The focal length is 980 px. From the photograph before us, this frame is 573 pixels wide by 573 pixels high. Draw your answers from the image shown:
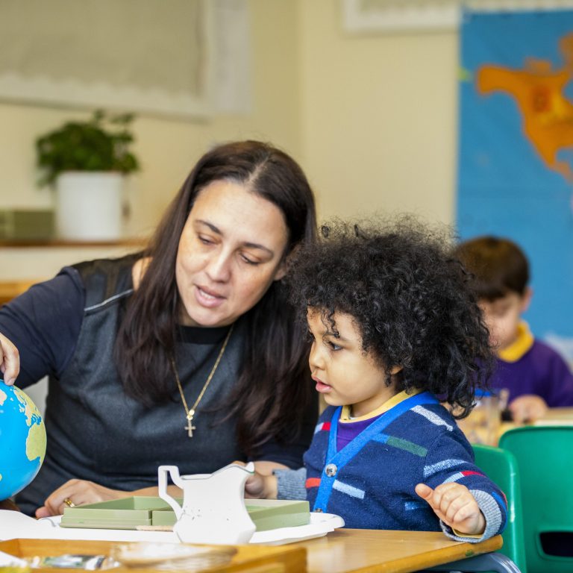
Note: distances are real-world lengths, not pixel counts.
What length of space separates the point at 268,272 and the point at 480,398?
562mm

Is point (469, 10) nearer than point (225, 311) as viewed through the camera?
No

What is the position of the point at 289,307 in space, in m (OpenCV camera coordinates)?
(0.01, 0.05, 2.24)

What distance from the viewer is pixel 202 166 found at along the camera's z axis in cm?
221

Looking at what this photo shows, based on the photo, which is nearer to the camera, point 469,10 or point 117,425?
point 117,425

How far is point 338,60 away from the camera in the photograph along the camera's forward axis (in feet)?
17.8

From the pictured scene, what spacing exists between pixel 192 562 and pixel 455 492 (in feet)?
1.68

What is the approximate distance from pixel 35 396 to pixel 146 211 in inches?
80.3

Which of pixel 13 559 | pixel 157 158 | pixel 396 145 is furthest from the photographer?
pixel 396 145

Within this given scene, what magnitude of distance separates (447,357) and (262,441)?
562 mm

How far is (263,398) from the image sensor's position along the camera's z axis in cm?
213

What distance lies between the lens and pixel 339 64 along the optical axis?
5430 mm

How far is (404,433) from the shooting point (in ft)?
5.41

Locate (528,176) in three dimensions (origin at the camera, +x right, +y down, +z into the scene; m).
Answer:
(1.25, -0.57, 5.08)

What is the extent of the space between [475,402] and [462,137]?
356cm

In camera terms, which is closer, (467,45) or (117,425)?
(117,425)

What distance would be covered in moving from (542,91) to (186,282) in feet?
11.5

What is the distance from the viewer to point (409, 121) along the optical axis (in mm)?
5309

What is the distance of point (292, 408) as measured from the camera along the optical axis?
215cm

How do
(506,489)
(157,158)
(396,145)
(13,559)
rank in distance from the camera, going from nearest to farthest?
(13,559)
(506,489)
(157,158)
(396,145)

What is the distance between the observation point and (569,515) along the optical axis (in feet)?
7.02

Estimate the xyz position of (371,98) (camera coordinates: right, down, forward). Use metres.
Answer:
(0.47, -1.03, 5.39)

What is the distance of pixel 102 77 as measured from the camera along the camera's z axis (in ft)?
13.6
